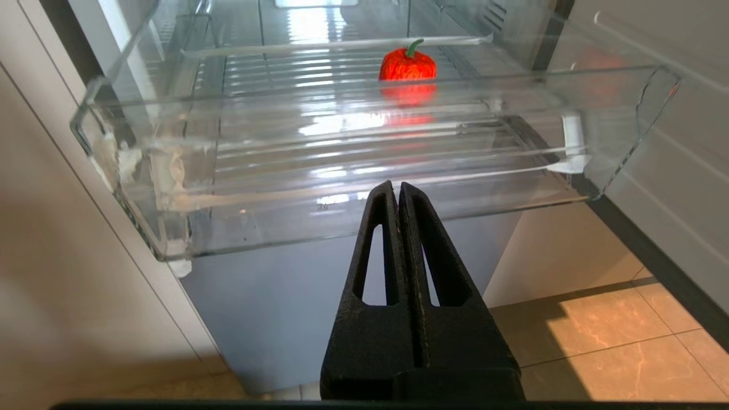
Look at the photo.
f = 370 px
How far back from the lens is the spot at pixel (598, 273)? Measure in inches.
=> Its depth is about 42.1 inches.
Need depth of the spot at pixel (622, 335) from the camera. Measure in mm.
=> Roughly 1144 millimetres from the viewpoint.
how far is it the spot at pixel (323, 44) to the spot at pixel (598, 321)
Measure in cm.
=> It comes to 120.7 centimetres.
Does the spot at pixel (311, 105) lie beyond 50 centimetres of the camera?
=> no
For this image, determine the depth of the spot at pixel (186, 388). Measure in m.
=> The camera is 1.055 metres from the spot at pixel (186, 388).
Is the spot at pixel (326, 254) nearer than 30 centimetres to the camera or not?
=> no
